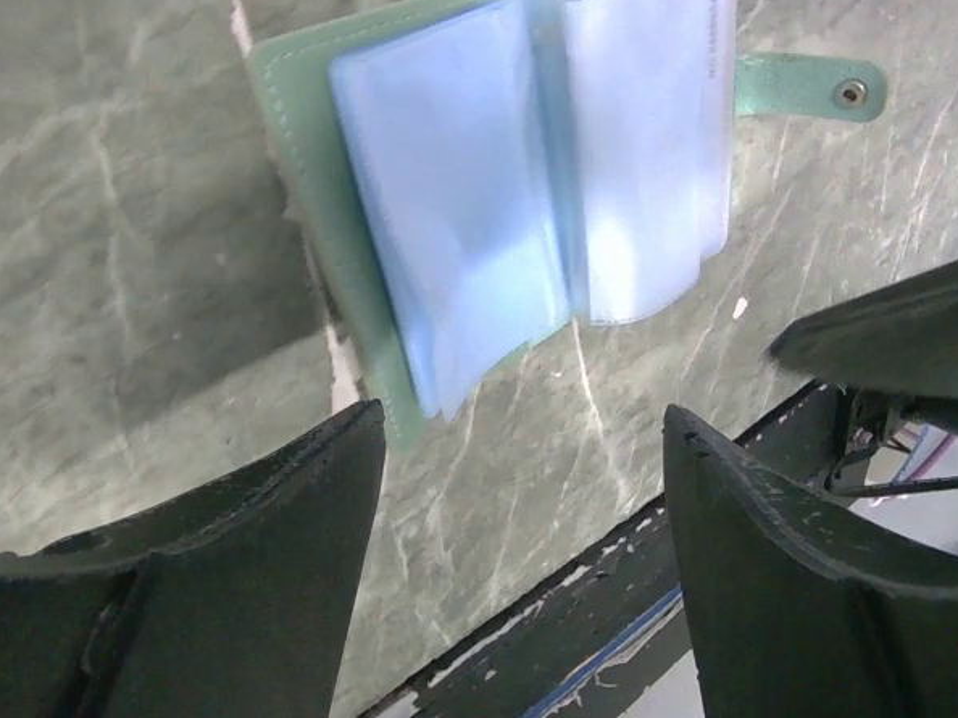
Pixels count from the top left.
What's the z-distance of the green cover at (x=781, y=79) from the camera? Around 0.240 meters.
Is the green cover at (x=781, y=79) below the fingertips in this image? No.
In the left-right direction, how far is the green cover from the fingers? 0.085 meters right.
